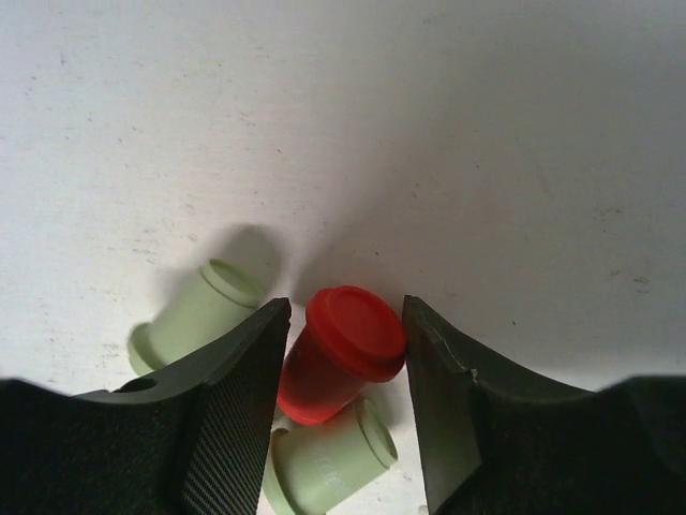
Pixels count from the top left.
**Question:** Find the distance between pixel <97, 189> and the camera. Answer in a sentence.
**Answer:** That's 16.0 cm.

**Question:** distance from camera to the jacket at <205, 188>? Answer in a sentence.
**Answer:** I'd need a view that shows the jacket, and this one doesn't.

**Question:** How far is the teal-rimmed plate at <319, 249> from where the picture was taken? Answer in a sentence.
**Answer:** I don't see any teal-rimmed plate in this image.

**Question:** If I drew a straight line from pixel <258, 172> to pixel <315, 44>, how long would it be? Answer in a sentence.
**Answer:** I get 4.6 cm.

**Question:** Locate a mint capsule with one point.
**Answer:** <198, 311>

